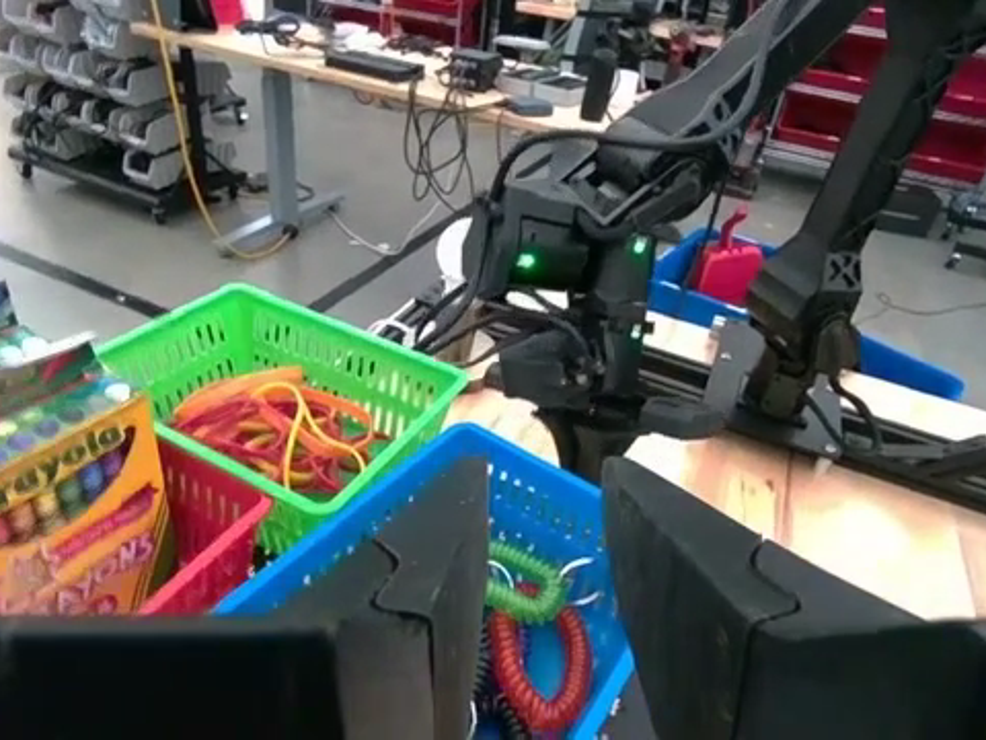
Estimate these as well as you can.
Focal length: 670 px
Input: how much distance between gripper fingers and the green basket at (239, 331)
(Unit: cm)
Output: 30.4 centimeters.
Input: Exercise: find the lateral displacement from the fingertips to the green-and-yellow crayon box at (11, 475). (Unit: cm)
Output: Left 15.0 centimeters.
Input: How far must the end effector travel sideways and vertically to aim directly at the red basket at (220, 506), in cm?
Output: Left 11.5 centimeters / down 8.1 centimeters.
